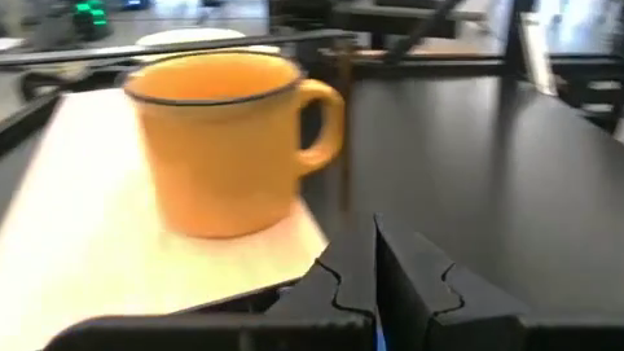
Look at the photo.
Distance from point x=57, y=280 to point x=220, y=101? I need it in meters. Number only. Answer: 0.139
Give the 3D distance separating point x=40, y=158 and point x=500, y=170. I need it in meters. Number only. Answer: 0.432
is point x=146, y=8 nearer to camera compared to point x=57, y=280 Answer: no
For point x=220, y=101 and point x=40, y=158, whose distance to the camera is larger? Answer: point x=40, y=158
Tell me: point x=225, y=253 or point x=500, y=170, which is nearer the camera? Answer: point x=225, y=253
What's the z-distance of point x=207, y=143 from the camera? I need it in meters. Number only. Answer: 0.244
